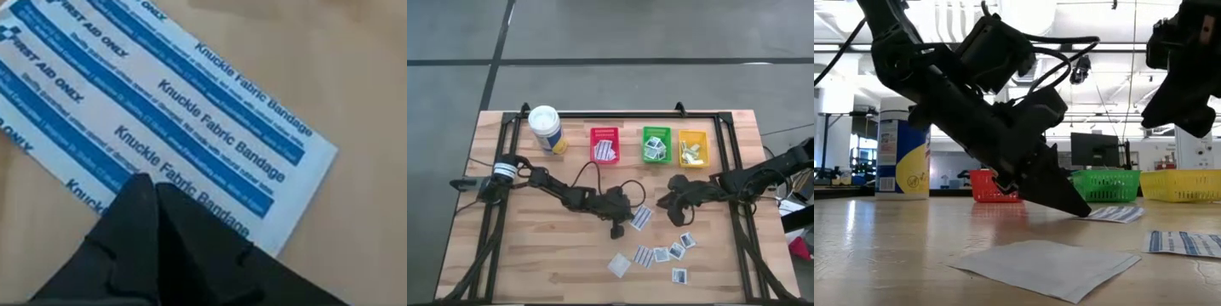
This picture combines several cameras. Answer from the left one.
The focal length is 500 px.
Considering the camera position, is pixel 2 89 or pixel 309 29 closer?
pixel 2 89

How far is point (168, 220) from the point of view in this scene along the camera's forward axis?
88mm

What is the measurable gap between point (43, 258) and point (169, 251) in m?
0.03

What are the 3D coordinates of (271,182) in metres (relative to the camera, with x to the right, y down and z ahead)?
(0.016, 0.007, 0.131)

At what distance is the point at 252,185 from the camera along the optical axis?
128mm

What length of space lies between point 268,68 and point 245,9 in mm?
21

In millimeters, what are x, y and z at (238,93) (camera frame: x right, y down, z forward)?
(9, -16, 138)

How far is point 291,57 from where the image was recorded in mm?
150

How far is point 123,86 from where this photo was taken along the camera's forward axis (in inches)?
4.95

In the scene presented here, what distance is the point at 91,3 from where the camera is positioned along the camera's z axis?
0.13 m

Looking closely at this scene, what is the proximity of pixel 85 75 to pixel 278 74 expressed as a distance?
2.20 inches

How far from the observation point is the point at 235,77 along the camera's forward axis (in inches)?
5.52

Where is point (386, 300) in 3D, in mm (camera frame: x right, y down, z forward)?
(42, 34, 128)

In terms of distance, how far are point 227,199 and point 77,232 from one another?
3.8 cm

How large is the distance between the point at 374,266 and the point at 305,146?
3.3 centimetres

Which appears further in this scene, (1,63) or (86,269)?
(1,63)

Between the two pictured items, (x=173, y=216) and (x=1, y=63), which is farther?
(x=1, y=63)

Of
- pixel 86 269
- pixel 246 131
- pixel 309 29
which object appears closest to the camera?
pixel 86 269

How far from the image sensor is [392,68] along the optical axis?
0.16m

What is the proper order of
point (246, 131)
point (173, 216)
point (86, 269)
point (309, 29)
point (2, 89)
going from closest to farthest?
point (86, 269) < point (173, 216) < point (2, 89) < point (246, 131) < point (309, 29)

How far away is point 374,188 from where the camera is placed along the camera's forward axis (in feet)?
0.46

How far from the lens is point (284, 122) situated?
5.50 inches

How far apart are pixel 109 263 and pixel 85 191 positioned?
0.148 ft
